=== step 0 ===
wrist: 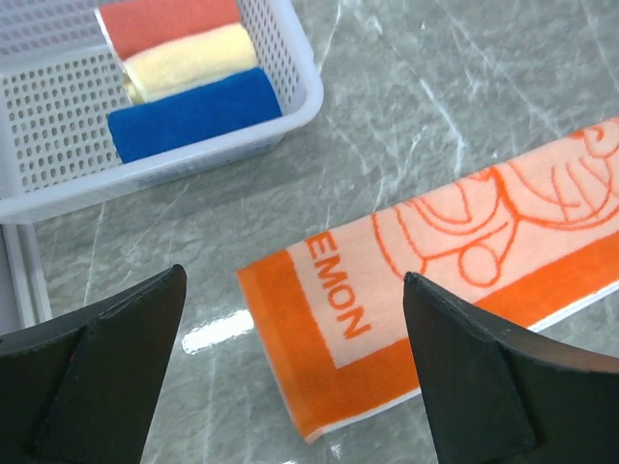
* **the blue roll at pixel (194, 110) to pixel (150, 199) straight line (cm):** 10.9
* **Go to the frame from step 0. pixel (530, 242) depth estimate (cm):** 40.3
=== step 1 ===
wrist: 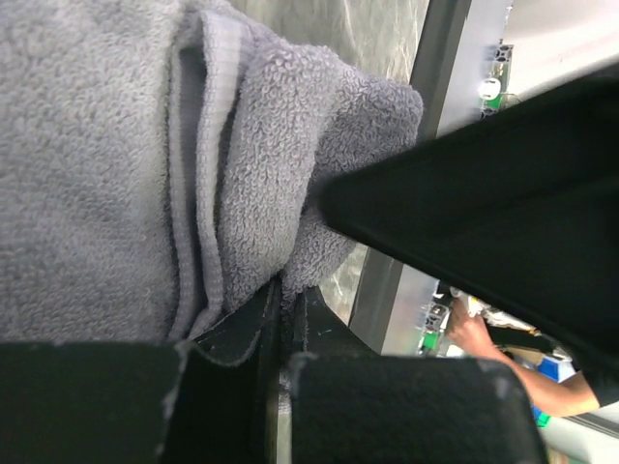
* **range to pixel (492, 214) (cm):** 9.8
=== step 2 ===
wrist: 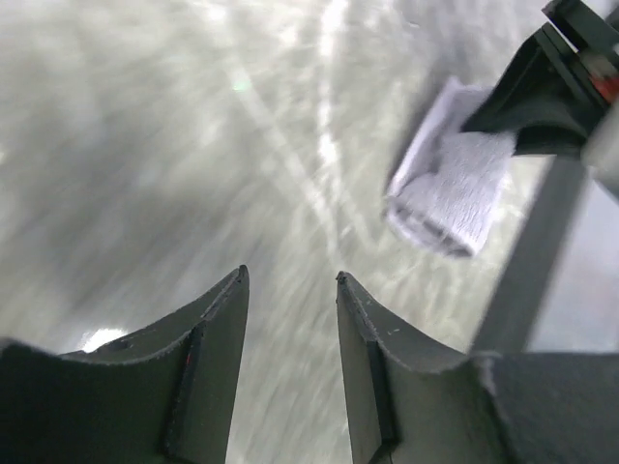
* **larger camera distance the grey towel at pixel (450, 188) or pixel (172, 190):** grey towel at pixel (450, 188)
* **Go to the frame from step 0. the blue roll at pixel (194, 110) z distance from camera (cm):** 35.0
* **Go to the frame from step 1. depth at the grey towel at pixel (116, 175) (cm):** 8.9
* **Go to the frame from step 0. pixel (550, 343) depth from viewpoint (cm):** 8.4
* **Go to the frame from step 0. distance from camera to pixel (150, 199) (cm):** 39.5
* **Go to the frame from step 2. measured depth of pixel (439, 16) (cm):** 29.0
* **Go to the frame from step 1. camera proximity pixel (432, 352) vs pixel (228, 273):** pixel (228, 273)
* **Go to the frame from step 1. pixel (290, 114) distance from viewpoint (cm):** 10.0
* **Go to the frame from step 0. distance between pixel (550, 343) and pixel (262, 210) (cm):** 33.7
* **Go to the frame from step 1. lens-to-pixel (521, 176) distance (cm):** 9.5
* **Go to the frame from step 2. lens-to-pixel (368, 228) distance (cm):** 27.1
